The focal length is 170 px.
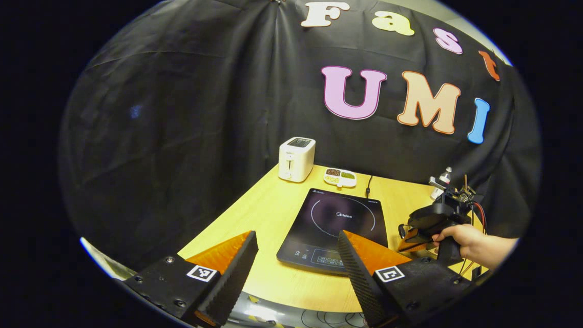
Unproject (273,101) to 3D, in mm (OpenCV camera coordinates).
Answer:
(-101, -379, 819)

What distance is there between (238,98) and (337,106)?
48.1cm

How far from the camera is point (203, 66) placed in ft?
1.494

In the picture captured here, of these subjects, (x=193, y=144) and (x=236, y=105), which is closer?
(x=193, y=144)

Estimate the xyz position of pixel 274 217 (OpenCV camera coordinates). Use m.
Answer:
(-0.054, 0.185, 0.477)

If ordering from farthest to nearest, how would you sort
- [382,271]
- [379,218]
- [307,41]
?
[307,41], [379,218], [382,271]

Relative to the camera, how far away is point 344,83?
66.6cm

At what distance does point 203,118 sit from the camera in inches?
22.25

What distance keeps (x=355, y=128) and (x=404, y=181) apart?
415 millimetres

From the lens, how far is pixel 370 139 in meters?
0.714

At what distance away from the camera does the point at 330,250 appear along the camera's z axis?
30.9 centimetres

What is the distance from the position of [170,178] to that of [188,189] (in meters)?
0.110

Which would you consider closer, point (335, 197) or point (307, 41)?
point (335, 197)

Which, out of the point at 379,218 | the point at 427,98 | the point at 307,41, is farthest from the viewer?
the point at 307,41

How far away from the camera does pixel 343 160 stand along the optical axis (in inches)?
31.72

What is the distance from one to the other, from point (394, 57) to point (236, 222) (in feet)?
3.284

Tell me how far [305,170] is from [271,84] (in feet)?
1.821

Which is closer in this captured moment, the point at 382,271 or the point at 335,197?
the point at 382,271

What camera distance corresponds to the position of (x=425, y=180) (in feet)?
2.127

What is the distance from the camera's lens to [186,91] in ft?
1.470

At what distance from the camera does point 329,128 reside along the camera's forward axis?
0.777 metres

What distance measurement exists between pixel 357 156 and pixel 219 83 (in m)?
0.747

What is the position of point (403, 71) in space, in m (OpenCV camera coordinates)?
(0.516, -0.490, 0.507)
